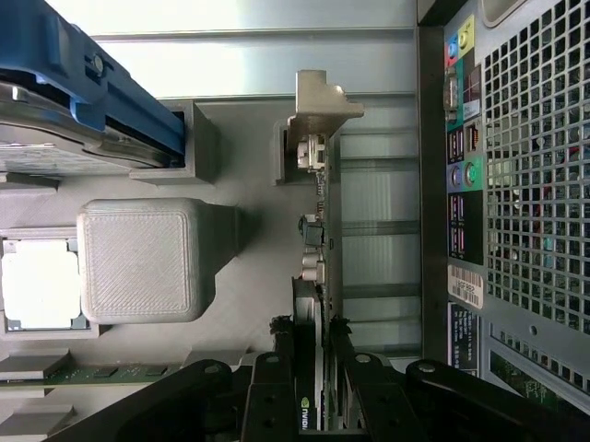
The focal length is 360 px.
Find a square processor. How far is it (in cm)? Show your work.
Pixel: (37, 281)
Edges: (40, 240), (45, 329)
Size in the image = sqrt((45 - 40)**2 + (329 - 240)**2) = 89 px
Real size ~ 5.2 cm
Depth = focal length * real size / size in the image = 360 * 5.2 / 89 = 21.0 cm
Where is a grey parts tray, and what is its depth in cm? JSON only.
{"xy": [250, 267], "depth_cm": 22.2}
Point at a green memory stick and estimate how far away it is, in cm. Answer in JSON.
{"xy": [93, 373], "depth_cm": 20.7}
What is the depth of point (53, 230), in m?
0.206
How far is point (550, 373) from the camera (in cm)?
13.9
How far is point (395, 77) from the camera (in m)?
0.220
